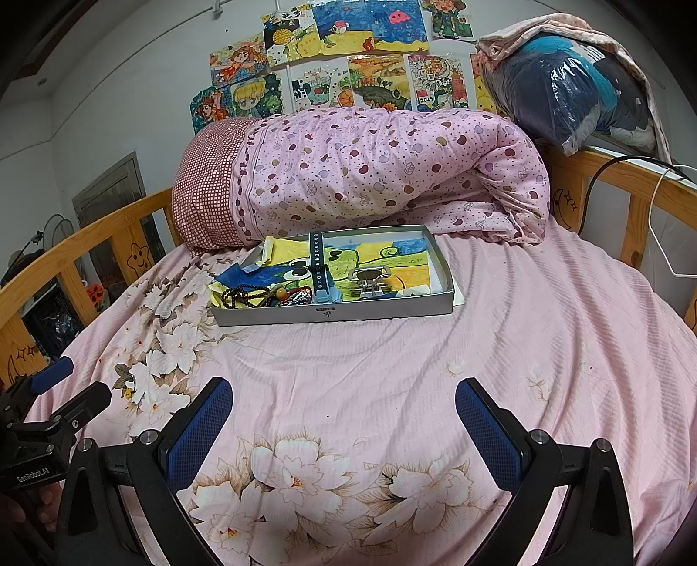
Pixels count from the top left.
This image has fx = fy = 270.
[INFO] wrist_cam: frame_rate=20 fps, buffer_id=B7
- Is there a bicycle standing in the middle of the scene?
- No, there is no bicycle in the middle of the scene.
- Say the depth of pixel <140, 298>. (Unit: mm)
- Depth: 466 millimetres.
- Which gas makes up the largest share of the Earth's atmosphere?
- Nitrogen
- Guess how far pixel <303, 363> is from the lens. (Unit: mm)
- Roughly 292 millimetres.
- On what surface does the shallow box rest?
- A bed with a pink floral sheet
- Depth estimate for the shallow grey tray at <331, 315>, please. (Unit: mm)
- 341 millimetres.
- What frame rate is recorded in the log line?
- The recorded frame rate is 20 fps.
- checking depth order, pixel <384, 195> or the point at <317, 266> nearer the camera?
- The closer one is the point at <317, 266>.
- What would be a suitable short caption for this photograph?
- Robot grippers facing a box of trinkets
